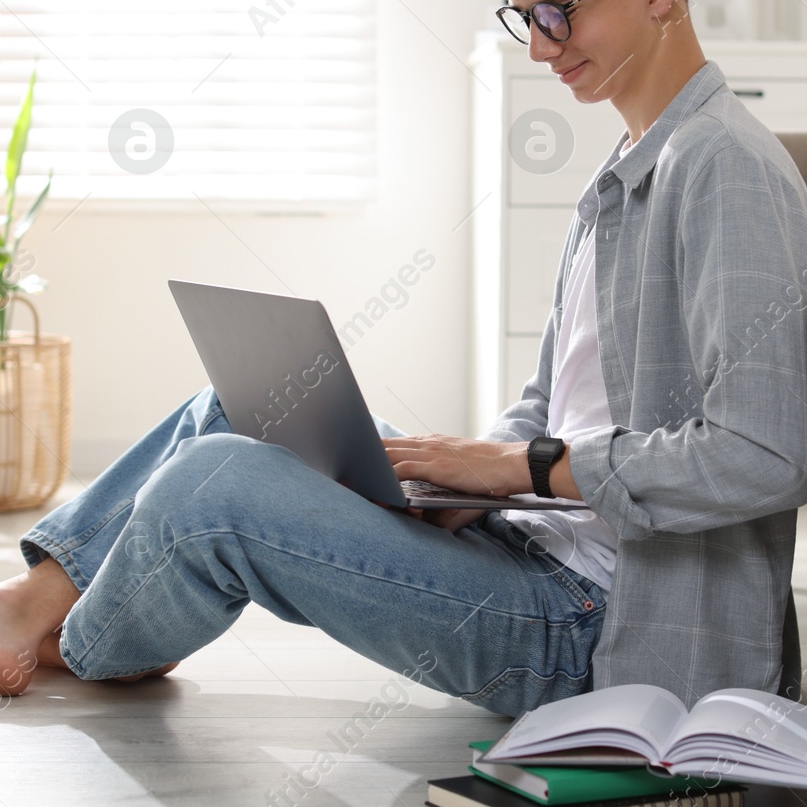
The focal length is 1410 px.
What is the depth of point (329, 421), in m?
1.320
